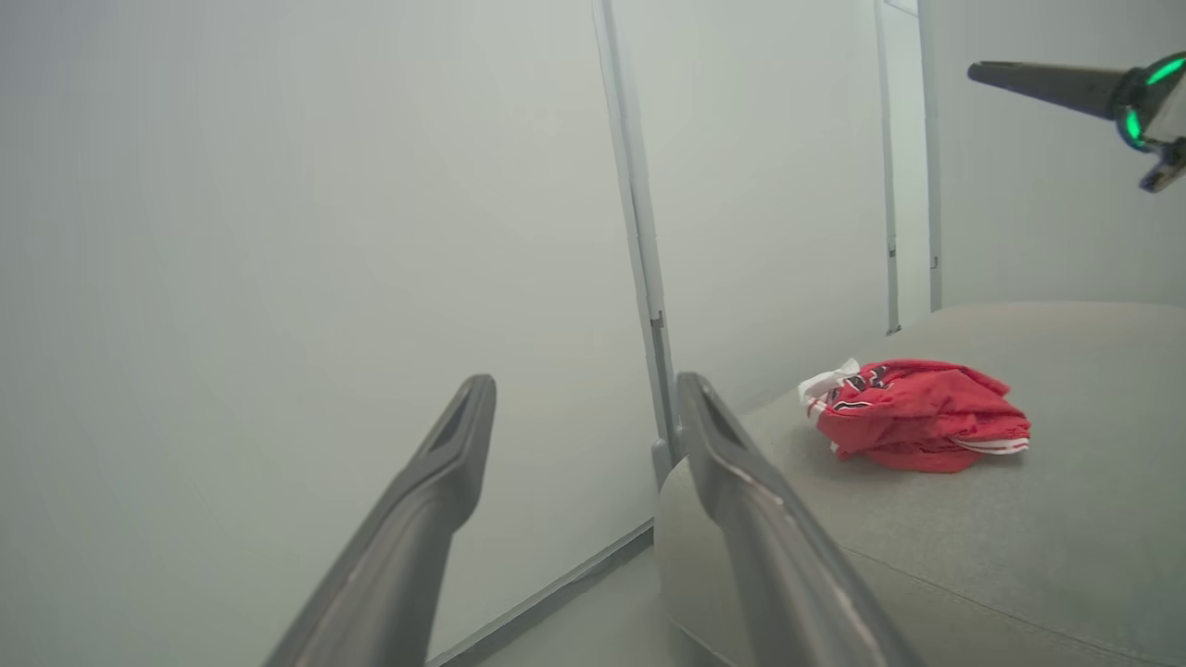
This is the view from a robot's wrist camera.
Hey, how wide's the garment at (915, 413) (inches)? 4.5 inches
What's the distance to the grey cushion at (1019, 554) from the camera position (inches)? 12.4 inches
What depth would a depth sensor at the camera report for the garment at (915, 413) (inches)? 16.9 inches
